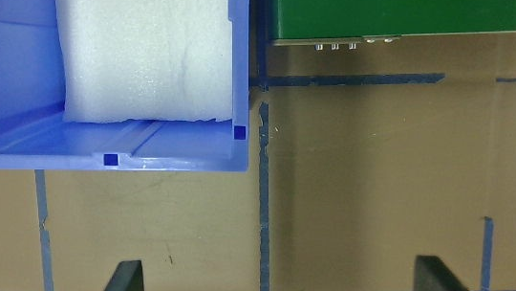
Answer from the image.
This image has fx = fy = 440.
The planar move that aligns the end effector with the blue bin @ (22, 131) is 196 mm to the left and 15 mm up.
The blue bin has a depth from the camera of 369 mm.
